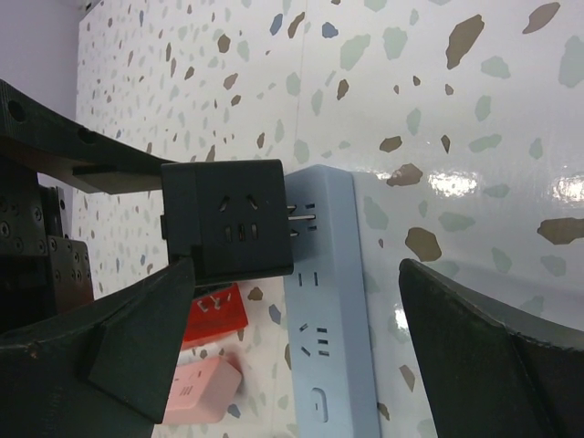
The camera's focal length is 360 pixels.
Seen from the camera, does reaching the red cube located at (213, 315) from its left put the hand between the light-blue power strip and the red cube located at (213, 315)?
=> No.
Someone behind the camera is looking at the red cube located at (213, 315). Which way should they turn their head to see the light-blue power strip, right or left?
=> Right.
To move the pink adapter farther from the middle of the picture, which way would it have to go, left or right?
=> Left.
